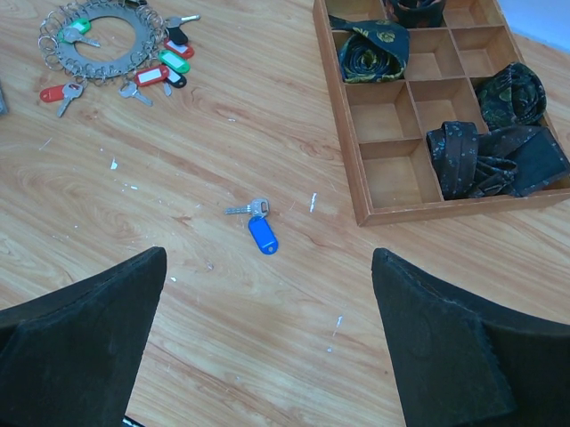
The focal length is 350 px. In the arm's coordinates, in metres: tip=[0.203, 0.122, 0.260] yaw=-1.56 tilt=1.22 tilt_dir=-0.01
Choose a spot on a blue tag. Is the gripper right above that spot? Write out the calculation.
Blue tag: pixel (262, 233)
Going straight down, the gripper lands at: (261, 307)
Offset right in the image: about -0.001 m
Offset up in the image: about 0.084 m
Image right, in the arm's axes = (cos(yaw), sin(yaw)) = (cos(-1.56), sin(-1.56)) = (0.011, -1.000)
Image up, in the arm's axes = (-sin(yaw), cos(yaw)) = (1.000, 0.011)
Move = offset right * image right + offset up * image up = -0.001 * (0.011, -1.000) + 0.084 * (1.000, 0.011) = (0.084, 0.002) m
New position = tip + move = (0.203, 0.122) + (0.084, 0.002) = (0.287, 0.124) m
Length of the move = sqrt(0.084^2 + 0.002^2) = 0.084 m
Lined up (within 0.02 m)? 0.084 >= 0.02, so no
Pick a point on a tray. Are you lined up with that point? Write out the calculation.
Tray: pixel (385, 119)
Going straight down, the gripper lands at: (261, 307)
Offset right in the image: about 0.162 m
Offset up in the image: about 0.248 m
Image right, in the arm's axes = (cos(yaw), sin(yaw)) = (cos(-1.56), sin(-1.56)) = (0.011, -1.000)
Image up, in the arm's axes = (-sin(yaw), cos(yaw)) = (1.000, 0.011)
Move = offset right * image right + offset up * image up = 0.162 * (0.011, -1.000) + 0.248 * (1.000, 0.011) = (0.250, -0.159) m
New position = tip + move = (0.203, 0.122) + (0.250, -0.159) = (0.453, -0.037) m
Length of the move = sqrt(0.250^2 + (-0.159)^2) = 0.296 m
Lined up (within 0.02 m)? 0.296 >= 0.02, so no
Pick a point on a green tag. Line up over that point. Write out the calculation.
Green tag: pixel (169, 58)
Going straight down, the gripper lands at: (261, 307)
Offset right in the image: about -0.138 m
Offset up in the image: about 0.337 m
Image right, in the arm's axes = (cos(yaw), sin(yaw)) = (cos(-1.56), sin(-1.56)) = (0.011, -1.000)
Image up, in the arm's axes = (-sin(yaw), cos(yaw)) = (1.000, 0.011)
Move = offset right * image right + offset up * image up = -0.138 * (0.011, -1.000) + 0.337 * (1.000, 0.011) = (0.335, 0.142) m
New position = tip + move = (0.203, 0.122) + (0.335, 0.142) = (0.538, 0.264) m
Length of the move = sqrt(0.335^2 + 0.142^2) = 0.364 m
Already lined up (within 0.02 m)? 0.364 >= 0.02, so no
